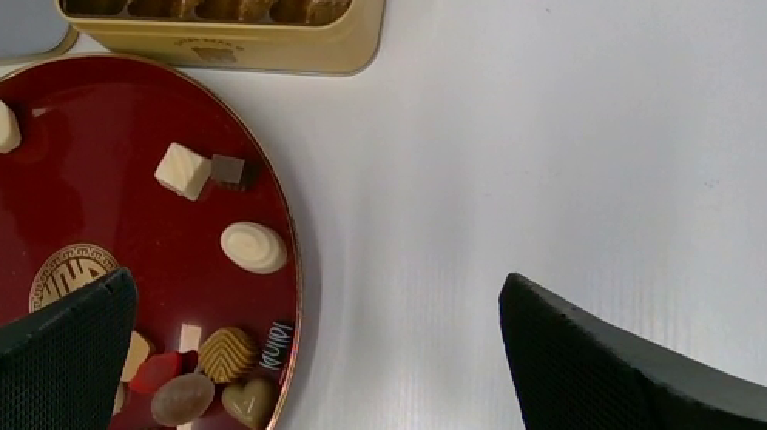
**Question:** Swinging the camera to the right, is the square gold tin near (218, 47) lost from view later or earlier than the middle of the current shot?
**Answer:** earlier

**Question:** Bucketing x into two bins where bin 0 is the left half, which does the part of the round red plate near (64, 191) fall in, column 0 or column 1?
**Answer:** column 0

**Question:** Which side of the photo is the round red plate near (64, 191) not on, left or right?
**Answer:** right

